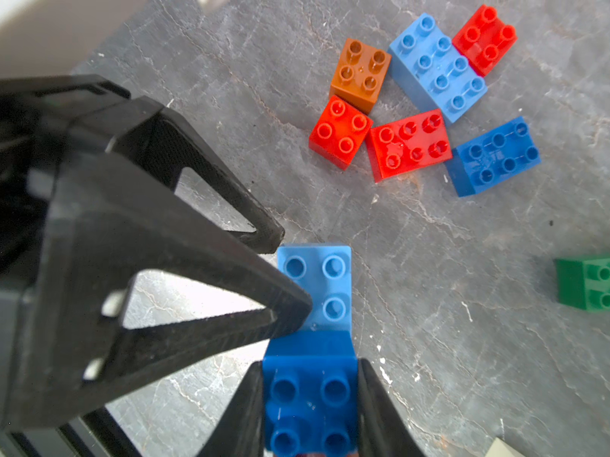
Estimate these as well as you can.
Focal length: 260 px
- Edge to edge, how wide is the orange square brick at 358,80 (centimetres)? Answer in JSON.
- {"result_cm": 3.0}
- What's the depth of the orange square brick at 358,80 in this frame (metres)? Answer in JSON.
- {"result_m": 0.167}
